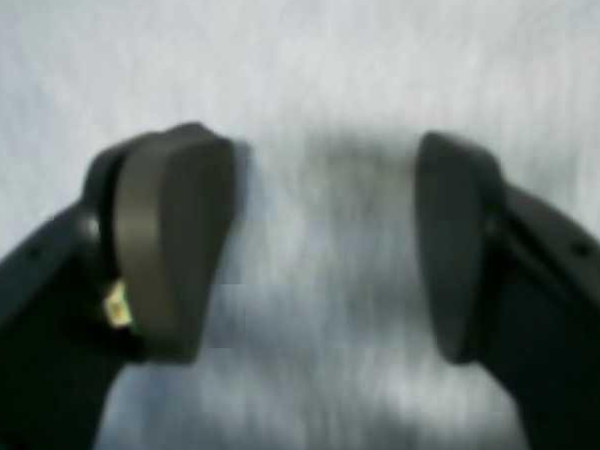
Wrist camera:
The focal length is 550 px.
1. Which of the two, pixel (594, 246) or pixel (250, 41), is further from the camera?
Pixel (250, 41).
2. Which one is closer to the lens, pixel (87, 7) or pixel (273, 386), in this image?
Pixel (273, 386).
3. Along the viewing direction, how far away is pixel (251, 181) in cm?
14.0 cm.
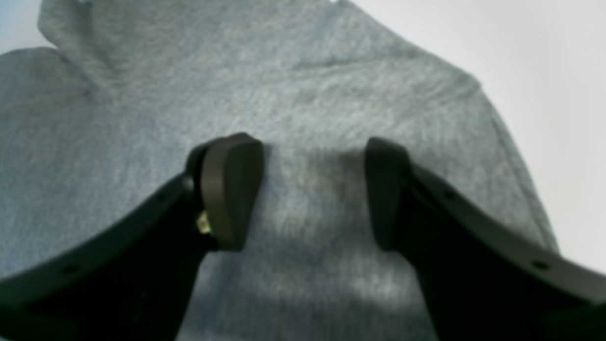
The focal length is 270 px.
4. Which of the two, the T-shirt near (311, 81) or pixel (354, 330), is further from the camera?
The T-shirt near (311, 81).
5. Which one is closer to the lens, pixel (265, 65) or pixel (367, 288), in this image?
Pixel (367, 288).
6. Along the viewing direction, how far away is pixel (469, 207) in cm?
7.1 cm.
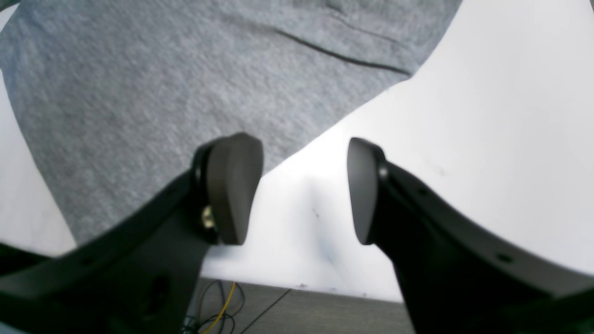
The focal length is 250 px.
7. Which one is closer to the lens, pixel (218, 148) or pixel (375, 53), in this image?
Pixel (218, 148).
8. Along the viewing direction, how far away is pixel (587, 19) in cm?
19.6 cm.
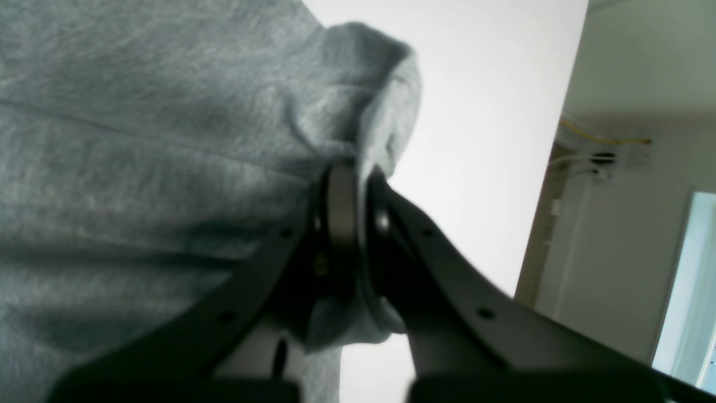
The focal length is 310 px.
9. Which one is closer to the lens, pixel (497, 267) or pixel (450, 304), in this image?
Pixel (450, 304).
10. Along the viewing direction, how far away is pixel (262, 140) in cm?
14.0 cm.
